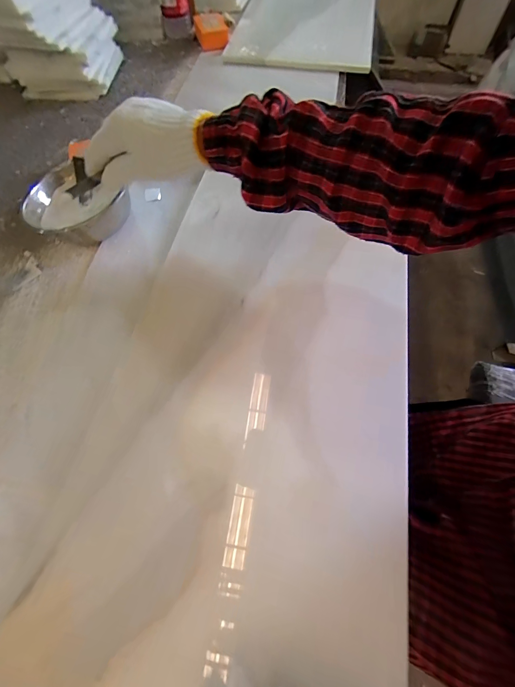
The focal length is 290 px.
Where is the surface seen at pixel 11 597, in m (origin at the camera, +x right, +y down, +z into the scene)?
(-0.195, 0.201, 0.233)

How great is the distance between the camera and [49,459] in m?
0.282

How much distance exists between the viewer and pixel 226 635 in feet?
0.726

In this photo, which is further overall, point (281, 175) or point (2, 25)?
point (2, 25)

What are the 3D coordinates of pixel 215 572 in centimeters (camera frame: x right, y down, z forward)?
(-3.4, 18.4, 24.0)

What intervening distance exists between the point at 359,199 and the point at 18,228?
0.477m

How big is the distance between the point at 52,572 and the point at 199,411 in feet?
0.557

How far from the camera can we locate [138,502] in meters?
0.259

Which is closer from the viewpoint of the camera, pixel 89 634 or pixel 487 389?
pixel 89 634

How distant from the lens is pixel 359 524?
250 mm

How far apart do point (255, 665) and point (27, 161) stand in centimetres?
72.8

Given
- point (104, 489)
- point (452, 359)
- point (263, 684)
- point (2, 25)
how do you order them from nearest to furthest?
1. point (263, 684)
2. point (104, 489)
3. point (2, 25)
4. point (452, 359)

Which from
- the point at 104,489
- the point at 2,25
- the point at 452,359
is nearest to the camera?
the point at 104,489

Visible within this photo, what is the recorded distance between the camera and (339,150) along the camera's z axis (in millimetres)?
236

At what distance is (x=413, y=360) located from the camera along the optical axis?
4.331 ft

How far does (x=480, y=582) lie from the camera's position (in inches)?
12.27

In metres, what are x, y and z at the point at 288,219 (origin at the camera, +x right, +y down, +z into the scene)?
(0.038, -0.153, 0.354)

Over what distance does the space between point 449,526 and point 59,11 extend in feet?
3.197

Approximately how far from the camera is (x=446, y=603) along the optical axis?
0.308 m

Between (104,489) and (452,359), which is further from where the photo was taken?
(452,359)

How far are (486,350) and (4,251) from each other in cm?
159.6

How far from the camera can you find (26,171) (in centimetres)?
46.9

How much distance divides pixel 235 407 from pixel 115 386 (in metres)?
0.132
